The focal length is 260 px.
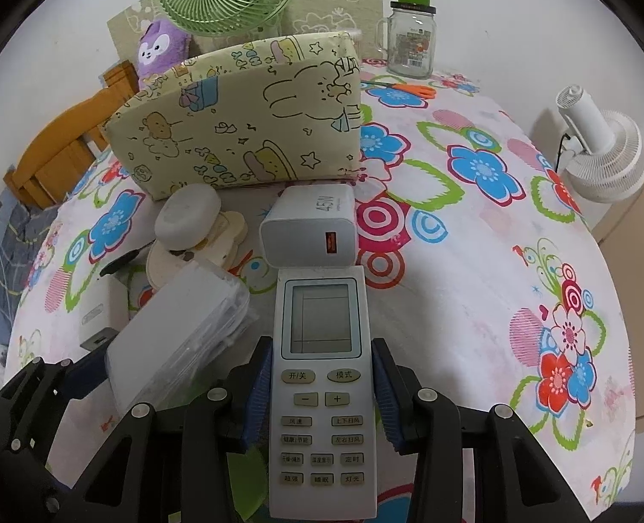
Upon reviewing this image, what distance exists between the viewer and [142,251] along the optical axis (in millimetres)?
183

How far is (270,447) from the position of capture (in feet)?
0.277

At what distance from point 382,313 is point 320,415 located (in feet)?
0.220

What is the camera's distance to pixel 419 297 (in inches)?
5.57

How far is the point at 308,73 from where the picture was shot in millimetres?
123

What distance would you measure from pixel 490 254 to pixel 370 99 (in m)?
0.246

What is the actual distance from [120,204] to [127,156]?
0.093 meters

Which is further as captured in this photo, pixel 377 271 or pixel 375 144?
pixel 375 144

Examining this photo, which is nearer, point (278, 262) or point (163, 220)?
point (278, 262)

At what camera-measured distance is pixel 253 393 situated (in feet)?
0.251

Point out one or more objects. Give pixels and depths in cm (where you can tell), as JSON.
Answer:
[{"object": "white fan", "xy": [600, 153]}, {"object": "glass jar", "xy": [409, 42]}, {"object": "flowered tablecloth", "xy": [472, 285], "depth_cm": 14.2}, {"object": "white remote control", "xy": [319, 370], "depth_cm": 10.3}]

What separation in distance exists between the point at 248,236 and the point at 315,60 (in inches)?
4.86

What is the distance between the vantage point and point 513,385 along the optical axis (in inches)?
4.18

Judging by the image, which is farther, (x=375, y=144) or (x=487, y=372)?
(x=375, y=144)

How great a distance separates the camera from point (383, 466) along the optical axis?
3.76 inches

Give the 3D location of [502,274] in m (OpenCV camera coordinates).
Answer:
(0.119, 0.007, 0.143)

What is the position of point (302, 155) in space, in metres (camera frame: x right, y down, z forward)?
(-0.014, -0.076, 0.177)

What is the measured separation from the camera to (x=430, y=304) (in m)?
0.139
